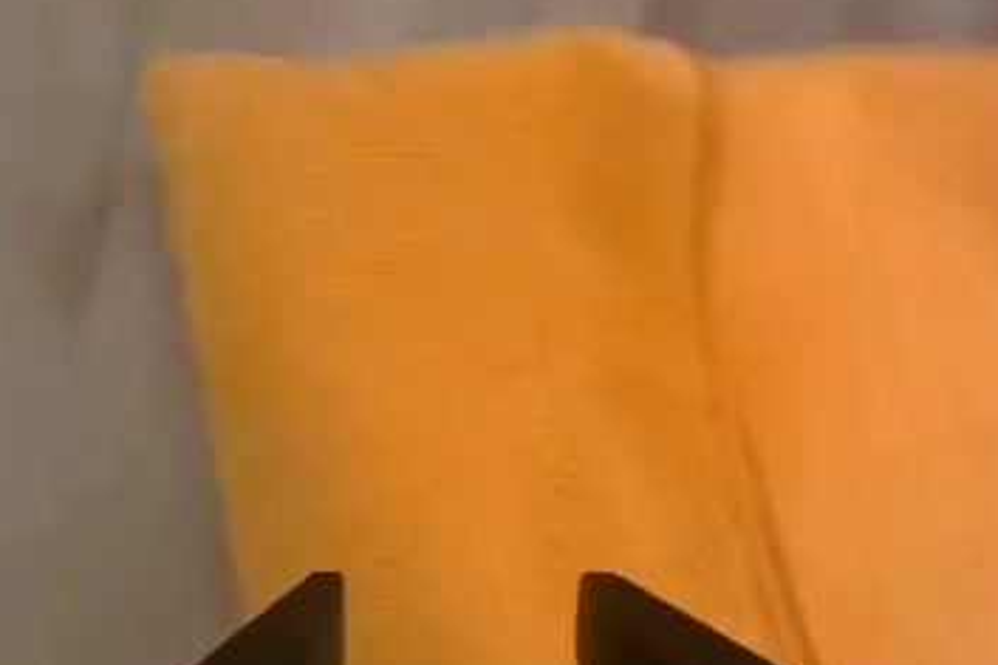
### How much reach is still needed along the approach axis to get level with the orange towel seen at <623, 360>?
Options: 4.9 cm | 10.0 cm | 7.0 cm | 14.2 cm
7.0 cm

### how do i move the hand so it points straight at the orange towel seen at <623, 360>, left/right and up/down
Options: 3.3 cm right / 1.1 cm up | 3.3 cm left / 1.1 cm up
3.3 cm right / 1.1 cm up

